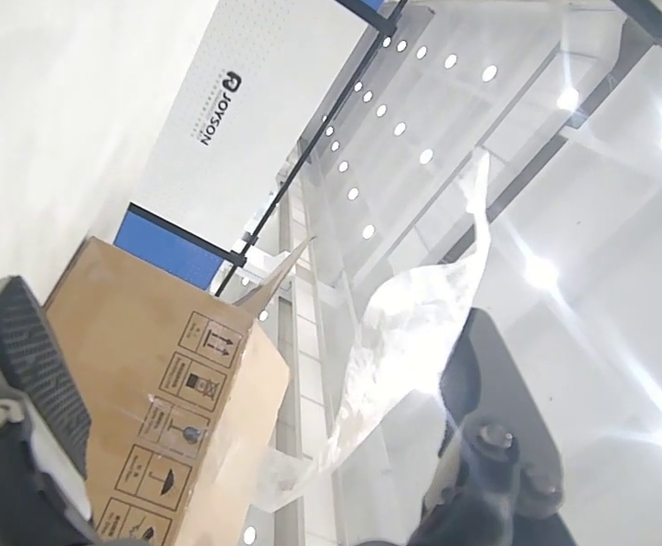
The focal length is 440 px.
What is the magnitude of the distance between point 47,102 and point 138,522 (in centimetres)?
22.5

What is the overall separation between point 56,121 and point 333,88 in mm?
2504

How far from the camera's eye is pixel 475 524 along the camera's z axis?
7.2 cm

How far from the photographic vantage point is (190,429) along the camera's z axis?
297 mm

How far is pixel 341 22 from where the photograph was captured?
2.125 metres

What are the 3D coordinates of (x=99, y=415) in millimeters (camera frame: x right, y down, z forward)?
(-150, 94, 260)

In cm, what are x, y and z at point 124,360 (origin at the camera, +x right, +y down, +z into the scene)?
(-15.3, 6.6, 30.6)

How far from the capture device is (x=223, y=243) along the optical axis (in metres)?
2.625

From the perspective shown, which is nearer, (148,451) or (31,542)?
(31,542)

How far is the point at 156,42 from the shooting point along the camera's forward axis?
0.267m

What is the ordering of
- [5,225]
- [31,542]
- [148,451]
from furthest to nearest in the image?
[148,451] → [5,225] → [31,542]

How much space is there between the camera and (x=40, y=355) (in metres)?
0.094

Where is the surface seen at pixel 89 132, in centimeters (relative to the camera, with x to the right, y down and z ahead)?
(-12.8, -7.7, 21.7)

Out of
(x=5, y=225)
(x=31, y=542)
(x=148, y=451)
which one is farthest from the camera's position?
(x=148, y=451)

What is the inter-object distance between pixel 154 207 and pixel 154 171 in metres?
0.214

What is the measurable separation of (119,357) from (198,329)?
7.4 centimetres

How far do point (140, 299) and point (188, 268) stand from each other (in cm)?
244.4

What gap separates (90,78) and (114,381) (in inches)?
7.92

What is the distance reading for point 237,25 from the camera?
2.060 meters

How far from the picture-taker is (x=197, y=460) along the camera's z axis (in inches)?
11.07

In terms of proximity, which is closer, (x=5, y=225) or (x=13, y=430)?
(x=13, y=430)

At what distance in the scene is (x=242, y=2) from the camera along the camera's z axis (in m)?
2.015
